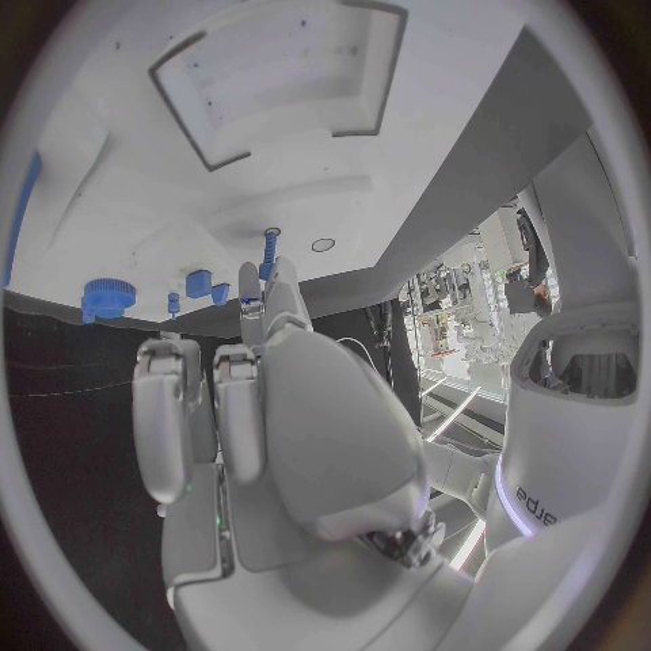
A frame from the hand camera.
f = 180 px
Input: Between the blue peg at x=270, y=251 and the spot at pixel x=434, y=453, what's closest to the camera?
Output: blue peg at x=270, y=251
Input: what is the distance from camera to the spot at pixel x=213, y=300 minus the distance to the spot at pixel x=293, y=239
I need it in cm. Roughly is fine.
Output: 4
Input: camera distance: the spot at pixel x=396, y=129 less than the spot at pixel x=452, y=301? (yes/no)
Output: Yes.
